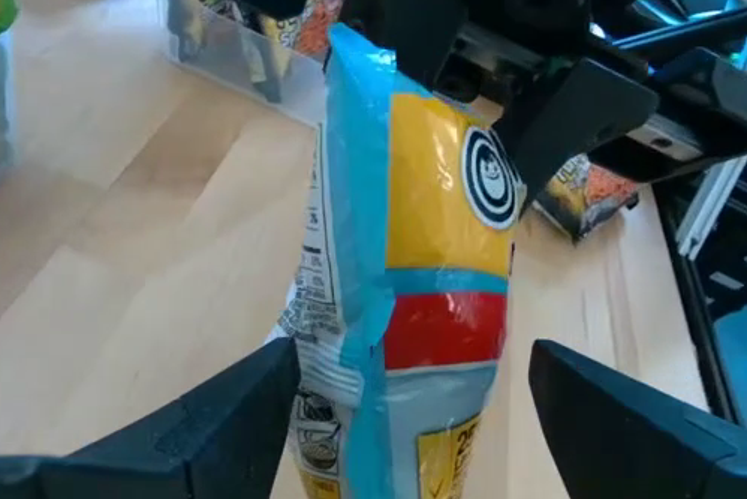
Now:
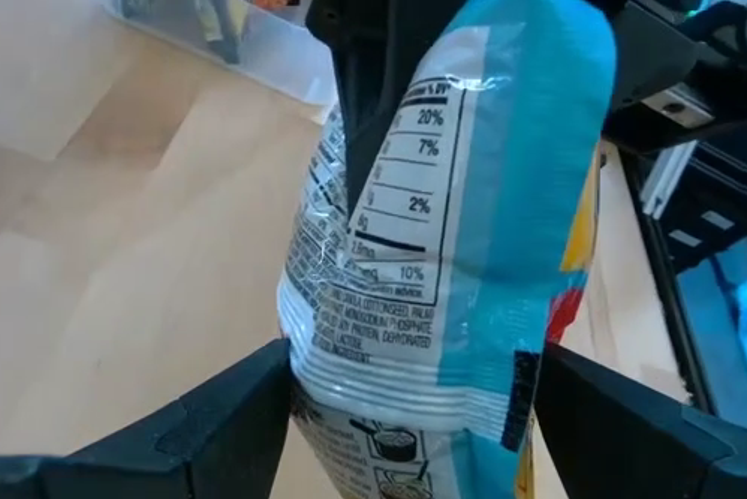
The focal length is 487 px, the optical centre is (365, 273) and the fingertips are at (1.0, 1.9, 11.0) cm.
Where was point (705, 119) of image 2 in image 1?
[694, 154]
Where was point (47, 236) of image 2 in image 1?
[99, 256]
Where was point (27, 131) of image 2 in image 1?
[88, 161]
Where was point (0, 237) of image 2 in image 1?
[58, 256]
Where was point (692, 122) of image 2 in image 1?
[682, 156]
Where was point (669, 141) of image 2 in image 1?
[666, 174]
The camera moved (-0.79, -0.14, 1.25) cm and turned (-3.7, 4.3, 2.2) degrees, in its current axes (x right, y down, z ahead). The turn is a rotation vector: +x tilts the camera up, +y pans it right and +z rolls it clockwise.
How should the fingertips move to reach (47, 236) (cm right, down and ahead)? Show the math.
Same point in image 1: (99, 256)
Lens distortion: small
Corrected for the turn = (99, 256) rotated by (3.7, -4.3, -2.2) degrees = (47, 234)
Shift in y = 234 - 236 = -2 px, too small to triangulate
Estimated depth ≈ 24.1 cm
Right of the camera ≈ -15.9 cm
Down from the camera ≈ -1.9 cm
From the fingertips = (right, down, depth) - fingertips = (-15.9, -1.9, 24.1) - (1.0, 1.9, 11.0) = (-16.9, -3.8, 13.1) cm
Between the fingers? no
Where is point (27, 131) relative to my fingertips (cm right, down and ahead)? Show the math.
Same point in image 1: (88, 161)
Lens distortion: small
Corrected for the turn = (88, 161) rotated by (3.7, -4.3, -2.2) degrees = (27, 133)
Shift in y = 133 - 131 = 2 px, too small to triangulate
Estimated depth ≈ 26.6 cm
Right of the camera ≈ -18.7 cm
Down from the camera ≈ -7.9 cm
From the fingertips = (right, down, depth) - fingertips = (-18.7, -7.9, 26.6) - (1.0, 1.9, 11.0) = (-19.7, -9.8, 15.6) cm
Between the fingers? no
